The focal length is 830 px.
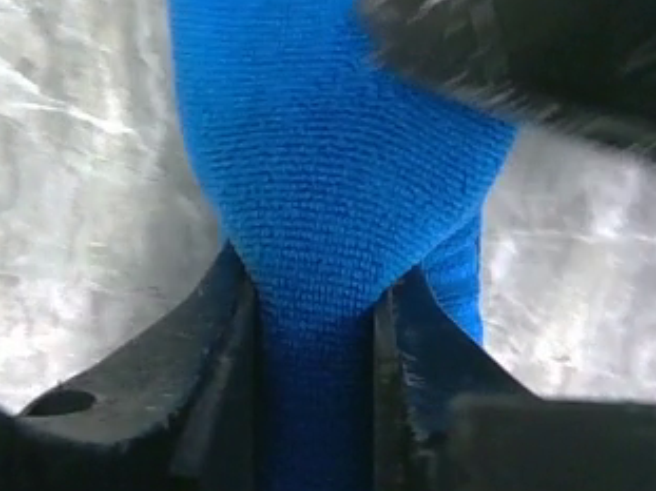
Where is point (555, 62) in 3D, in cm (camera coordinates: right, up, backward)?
(2.7, 2.1, -9.5)

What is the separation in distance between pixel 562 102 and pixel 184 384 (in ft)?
0.175

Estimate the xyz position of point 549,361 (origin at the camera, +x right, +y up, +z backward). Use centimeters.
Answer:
(5.5, -2.8, -20.8)

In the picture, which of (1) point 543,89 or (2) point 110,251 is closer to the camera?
(1) point 543,89

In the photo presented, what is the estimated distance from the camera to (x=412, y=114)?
11.1 cm

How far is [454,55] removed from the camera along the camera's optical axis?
0.331ft

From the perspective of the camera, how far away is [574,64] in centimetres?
9.4

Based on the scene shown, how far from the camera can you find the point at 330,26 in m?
0.107

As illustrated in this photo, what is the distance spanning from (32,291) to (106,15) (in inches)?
2.29

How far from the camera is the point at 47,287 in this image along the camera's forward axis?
0.172 meters

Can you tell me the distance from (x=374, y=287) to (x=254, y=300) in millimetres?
16

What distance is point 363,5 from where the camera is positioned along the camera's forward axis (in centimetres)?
10.4

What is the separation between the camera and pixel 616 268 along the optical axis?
203 millimetres

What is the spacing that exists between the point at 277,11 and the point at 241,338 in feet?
0.140

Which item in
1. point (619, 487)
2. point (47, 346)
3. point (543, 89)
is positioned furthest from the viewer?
point (47, 346)

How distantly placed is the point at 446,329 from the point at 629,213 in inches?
4.57

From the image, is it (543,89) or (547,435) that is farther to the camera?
(543,89)

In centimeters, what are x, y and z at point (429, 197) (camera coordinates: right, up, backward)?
(1.4, 0.7, -11.5)

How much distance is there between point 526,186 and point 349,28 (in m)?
0.094

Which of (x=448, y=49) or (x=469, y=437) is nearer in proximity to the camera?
(x=469, y=437)

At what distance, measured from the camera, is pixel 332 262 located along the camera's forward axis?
0.371 ft

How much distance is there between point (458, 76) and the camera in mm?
102

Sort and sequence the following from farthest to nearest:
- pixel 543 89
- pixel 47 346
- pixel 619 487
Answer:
pixel 47 346 → pixel 543 89 → pixel 619 487
